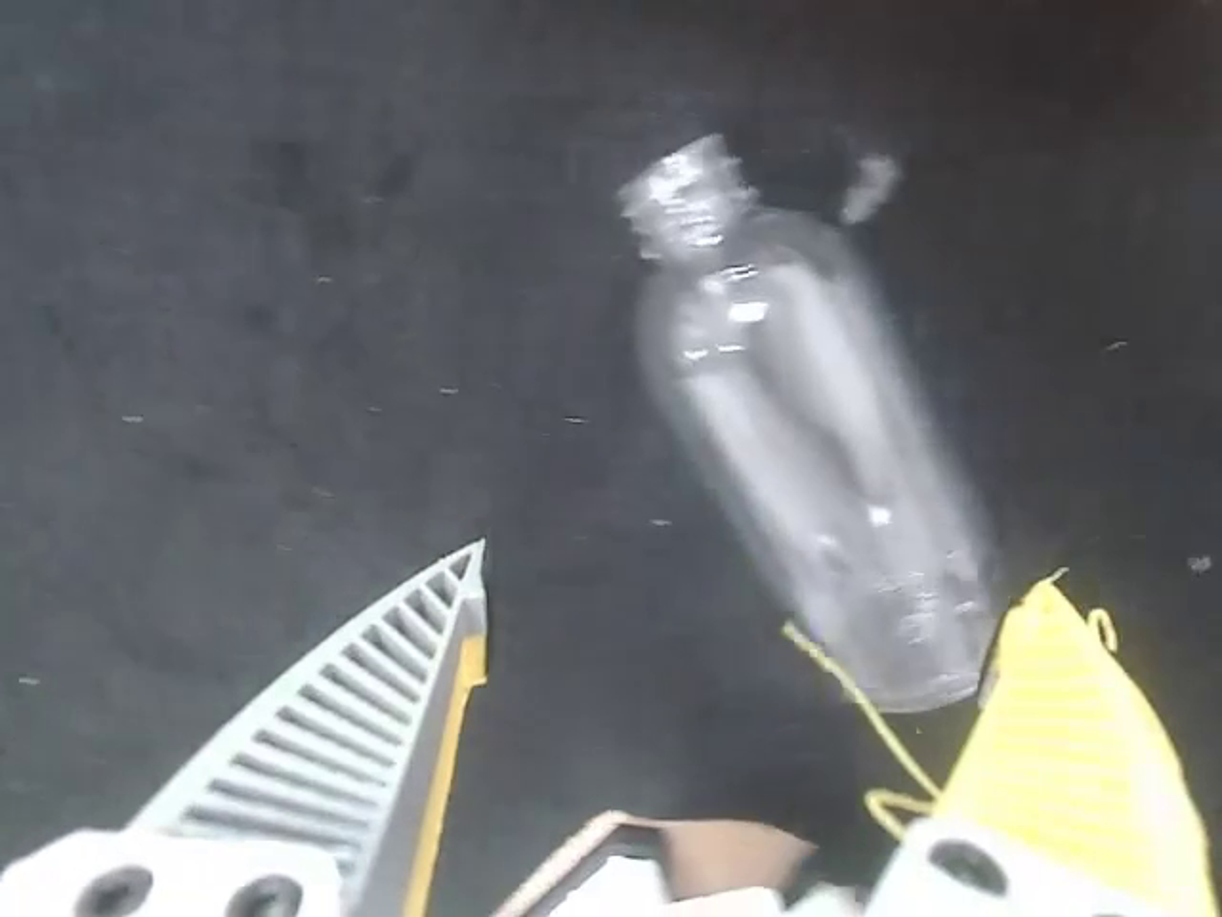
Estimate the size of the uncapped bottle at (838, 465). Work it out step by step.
Real size ~ 13.9 cm
Endpoints: (656, 163), (974, 690)
Size in pixels = sqrt((974 - 656)**2 + (690 - 163)**2) = 616 px
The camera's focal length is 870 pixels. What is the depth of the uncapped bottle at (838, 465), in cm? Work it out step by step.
Depth = focal length * real size / size in pixels = 870 * 13.9 / 616 = 19.6 cm
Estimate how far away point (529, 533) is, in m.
0.193
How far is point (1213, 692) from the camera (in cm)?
20.3
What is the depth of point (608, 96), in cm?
16.3
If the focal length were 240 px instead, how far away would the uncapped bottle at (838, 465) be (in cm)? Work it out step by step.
Depth = focal length * real size / size in pixels = 240 * 13.9 / 616 = 5.4 cm
